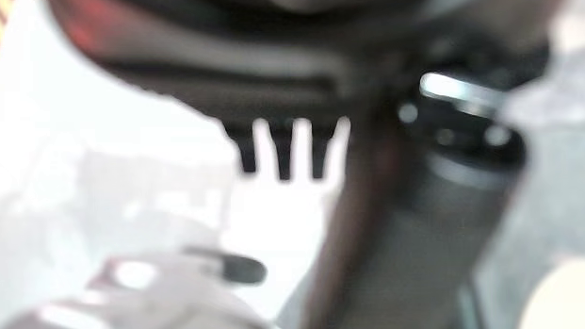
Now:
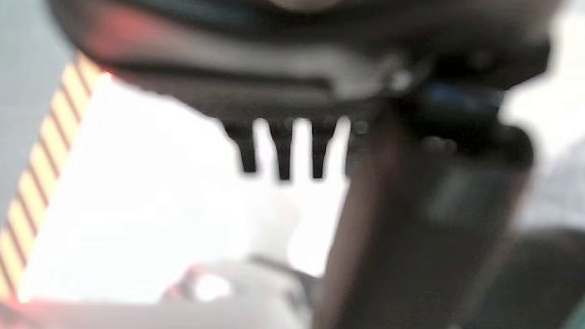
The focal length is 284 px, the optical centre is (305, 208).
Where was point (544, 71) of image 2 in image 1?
on the gripper
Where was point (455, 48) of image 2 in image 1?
on the gripper
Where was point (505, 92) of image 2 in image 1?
on the gripper
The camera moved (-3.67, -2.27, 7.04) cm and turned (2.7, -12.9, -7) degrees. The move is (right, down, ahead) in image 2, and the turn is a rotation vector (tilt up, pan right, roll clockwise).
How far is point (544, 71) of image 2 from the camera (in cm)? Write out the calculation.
Same point in image 1: it moves with the camera, so can't triangulate
Depth ≈ 4.6 cm
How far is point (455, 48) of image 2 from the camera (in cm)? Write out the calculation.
Same point in image 1: it moves with the camera, so can't triangulate
Depth ≈ 4.2 cm
